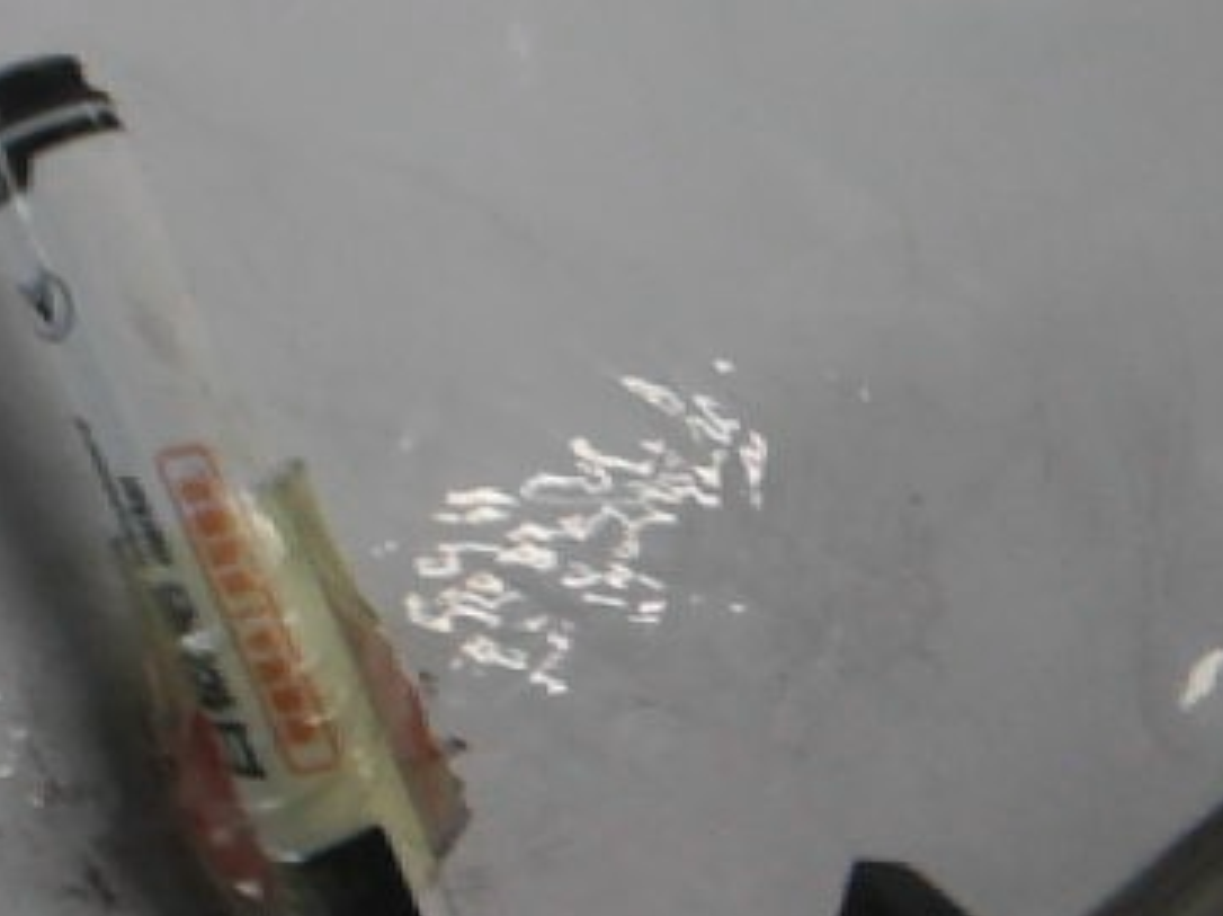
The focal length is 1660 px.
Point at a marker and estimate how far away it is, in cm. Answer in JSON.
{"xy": [319, 802], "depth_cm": 14.6}
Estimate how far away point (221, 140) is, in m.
0.201
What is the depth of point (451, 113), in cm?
22.2
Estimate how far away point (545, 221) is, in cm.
22.8
